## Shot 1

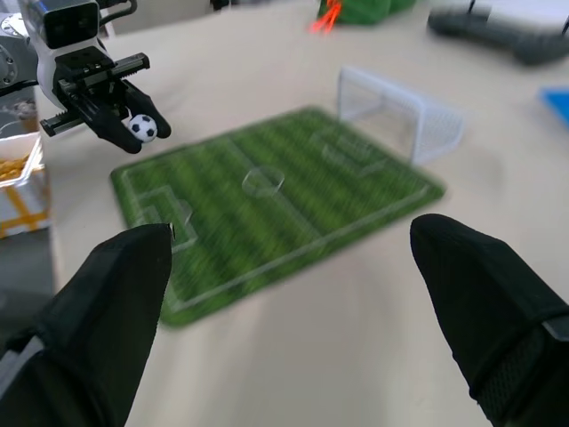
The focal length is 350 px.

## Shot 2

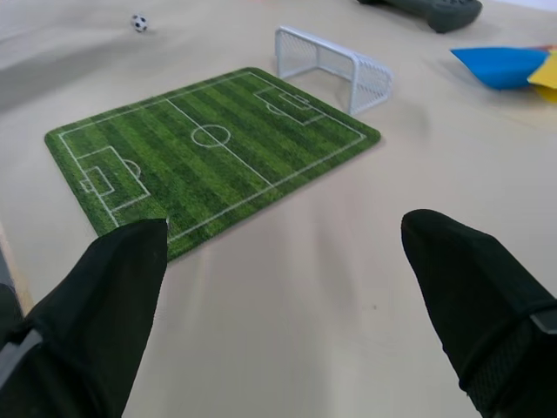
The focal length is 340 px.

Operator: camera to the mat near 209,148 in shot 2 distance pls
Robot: 29 cm.
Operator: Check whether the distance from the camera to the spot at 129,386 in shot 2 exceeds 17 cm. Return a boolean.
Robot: False
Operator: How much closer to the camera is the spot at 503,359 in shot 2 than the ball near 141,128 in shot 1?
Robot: 21 cm.
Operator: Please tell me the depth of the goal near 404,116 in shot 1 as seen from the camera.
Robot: 38 cm.
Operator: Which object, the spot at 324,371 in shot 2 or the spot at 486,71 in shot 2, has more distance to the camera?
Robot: The spot at 486,71 in shot 2.
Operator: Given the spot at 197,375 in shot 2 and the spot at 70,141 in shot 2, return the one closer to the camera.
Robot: The spot at 197,375 in shot 2.
